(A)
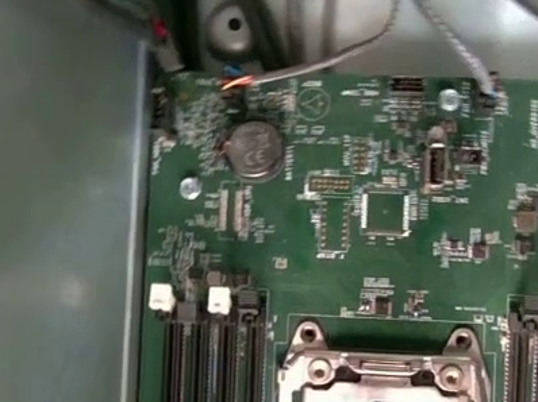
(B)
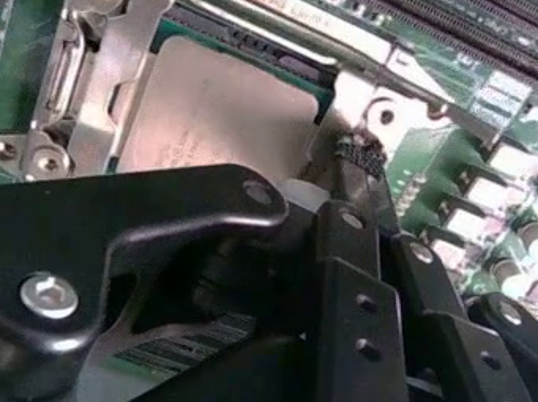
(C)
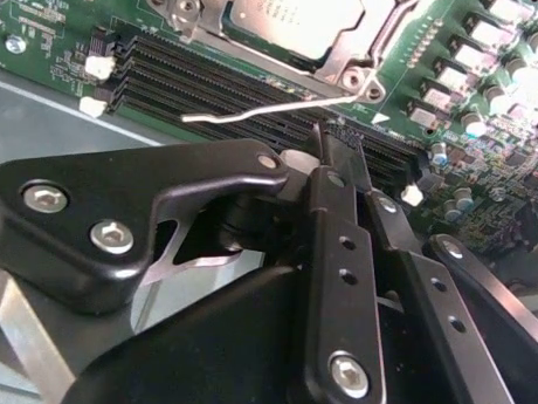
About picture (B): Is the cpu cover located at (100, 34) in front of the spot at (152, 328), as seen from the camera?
No.
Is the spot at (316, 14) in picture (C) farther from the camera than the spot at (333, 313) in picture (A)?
No.
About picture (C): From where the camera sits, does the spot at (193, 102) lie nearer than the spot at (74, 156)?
No.
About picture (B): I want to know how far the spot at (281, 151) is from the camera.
15.3 cm.
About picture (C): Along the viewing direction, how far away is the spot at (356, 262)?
8.9 cm.
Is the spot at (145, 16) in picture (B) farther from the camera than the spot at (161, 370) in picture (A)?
No.
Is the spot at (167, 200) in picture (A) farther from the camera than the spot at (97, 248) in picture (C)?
Yes.
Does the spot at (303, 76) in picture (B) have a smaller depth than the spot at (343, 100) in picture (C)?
Yes.
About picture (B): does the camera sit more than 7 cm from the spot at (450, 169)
Yes.
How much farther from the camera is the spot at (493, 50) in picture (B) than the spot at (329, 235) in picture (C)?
4.9 cm.
